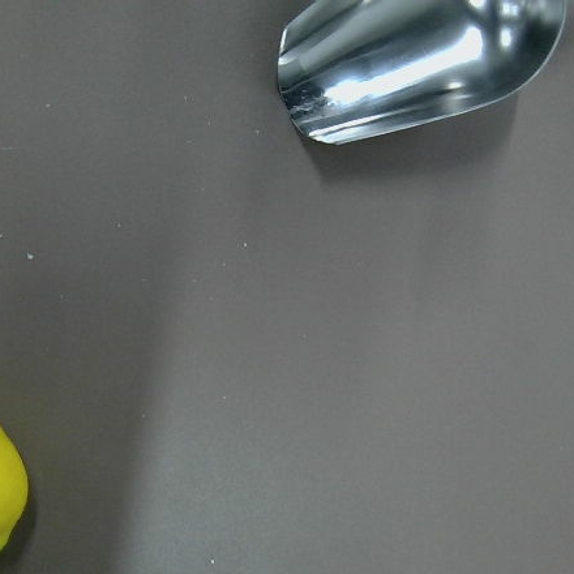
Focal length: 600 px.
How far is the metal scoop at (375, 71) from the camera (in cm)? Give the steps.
Actual size ≈ 13.3 cm
Opposite edges: (277, 71), (539, 71)
Apparent size = 539 - 277 = 262 px
Distance = focal length · actual size / apparent size = 600 · 13.3 / 262 = 30.5 cm
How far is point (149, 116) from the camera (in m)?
0.331
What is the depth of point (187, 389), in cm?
33.8
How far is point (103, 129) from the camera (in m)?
0.330
